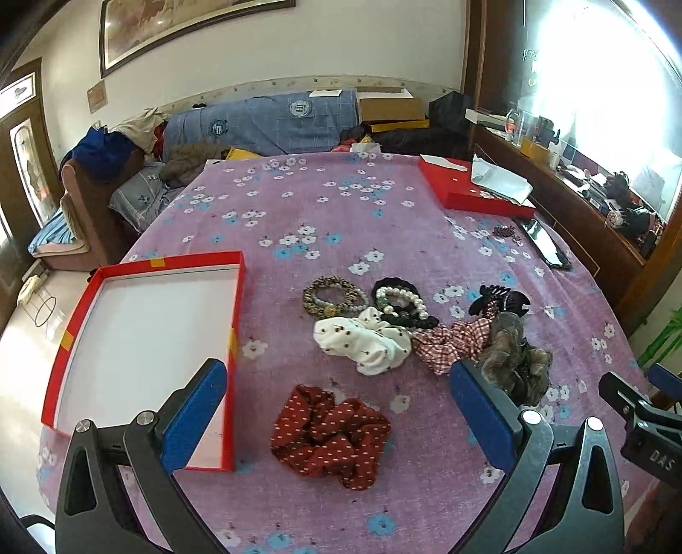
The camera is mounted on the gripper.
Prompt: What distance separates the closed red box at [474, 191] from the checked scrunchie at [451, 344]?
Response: 15.5 inches.

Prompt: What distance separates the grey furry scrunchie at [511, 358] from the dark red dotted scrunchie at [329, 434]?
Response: 6.7 inches.

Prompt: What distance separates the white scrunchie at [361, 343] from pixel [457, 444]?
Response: 5.3 inches.

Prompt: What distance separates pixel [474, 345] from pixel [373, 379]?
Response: 4.0 inches.

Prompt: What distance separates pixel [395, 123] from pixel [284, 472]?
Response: 56.5 inches.

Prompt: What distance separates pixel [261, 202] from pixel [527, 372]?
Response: 19.8 inches.

